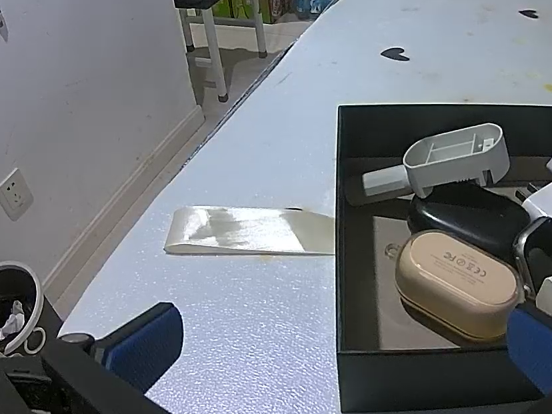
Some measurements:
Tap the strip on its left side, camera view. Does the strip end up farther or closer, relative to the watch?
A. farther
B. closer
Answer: B.
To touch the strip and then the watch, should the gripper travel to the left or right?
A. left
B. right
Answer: B.
